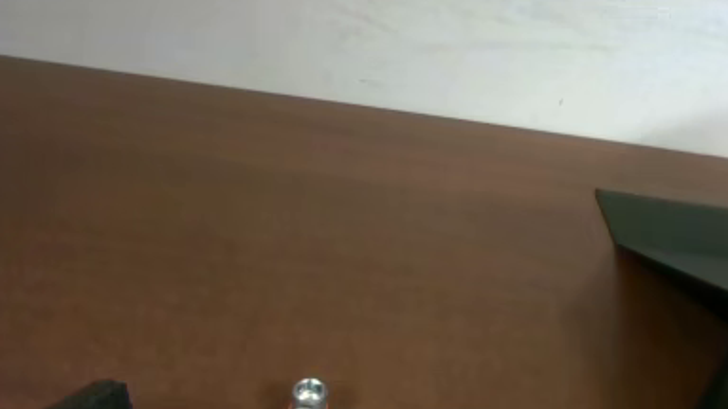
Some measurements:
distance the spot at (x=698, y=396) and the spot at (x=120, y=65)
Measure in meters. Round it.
0.58 meters
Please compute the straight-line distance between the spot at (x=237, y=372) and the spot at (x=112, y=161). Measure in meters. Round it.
Approximately 0.24 meters.
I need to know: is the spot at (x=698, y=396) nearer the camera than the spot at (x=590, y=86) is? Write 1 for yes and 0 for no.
1
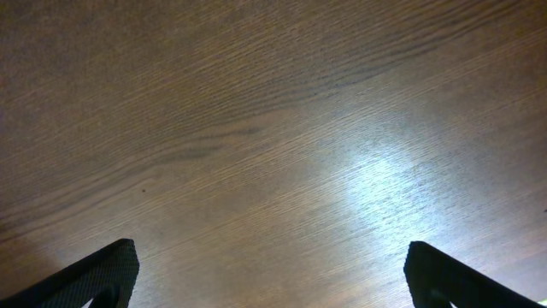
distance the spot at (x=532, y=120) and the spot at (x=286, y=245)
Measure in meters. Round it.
0.27 meters
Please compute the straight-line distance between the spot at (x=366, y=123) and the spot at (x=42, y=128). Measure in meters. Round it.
Approximately 0.28 meters.
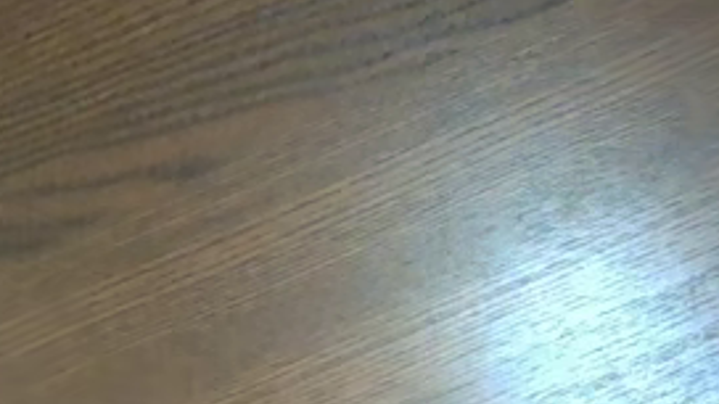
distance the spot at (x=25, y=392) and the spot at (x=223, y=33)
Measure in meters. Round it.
0.12 meters
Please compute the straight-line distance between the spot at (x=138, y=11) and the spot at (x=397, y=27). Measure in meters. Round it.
Approximately 0.07 meters.
